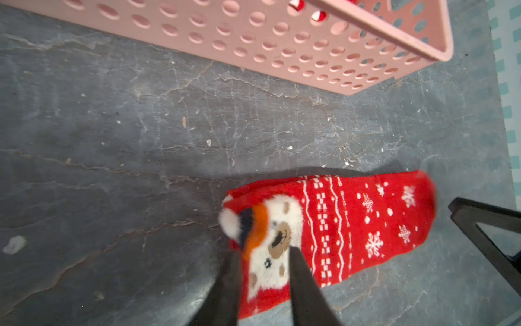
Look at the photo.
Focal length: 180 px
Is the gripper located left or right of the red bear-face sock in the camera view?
left

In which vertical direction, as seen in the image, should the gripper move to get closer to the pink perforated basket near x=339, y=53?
up

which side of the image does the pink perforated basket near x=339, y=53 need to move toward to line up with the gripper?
left

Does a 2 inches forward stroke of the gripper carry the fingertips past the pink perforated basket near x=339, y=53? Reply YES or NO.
NO.

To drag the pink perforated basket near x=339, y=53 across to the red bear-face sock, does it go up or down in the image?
down

